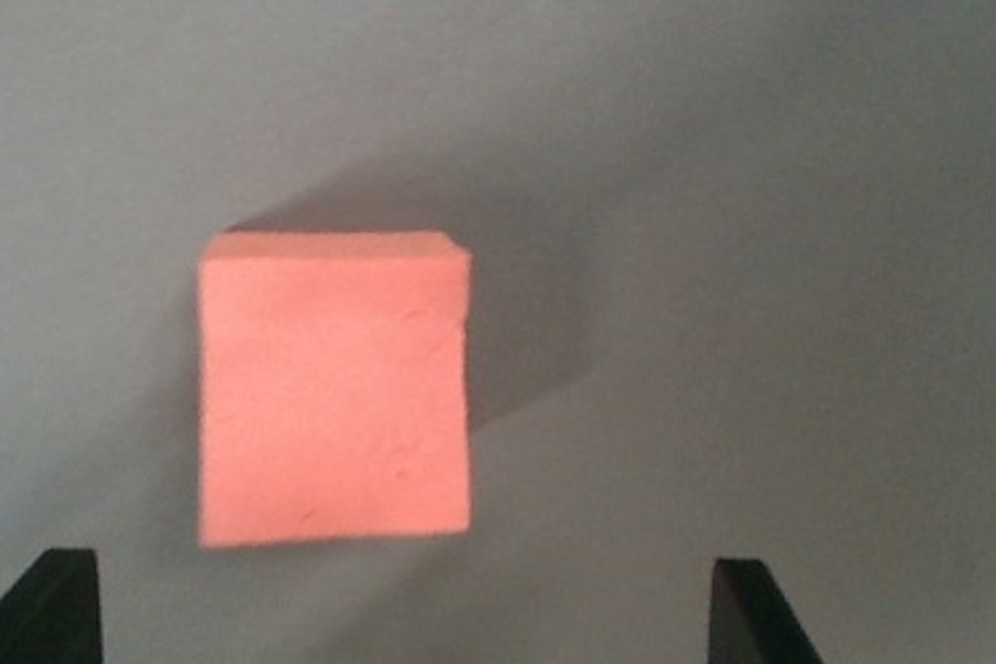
- Which way to the orange block near 336,416 from the tool tip, left or right?
- left
- What is the projected distance from the fingertips to the orange block near 336,416 along the approach direction?
- about 5.9 cm
- What vertical jog, in the end effector's frame, puts the fingertips in line with the orange block near 336,416?
- up 1.6 cm
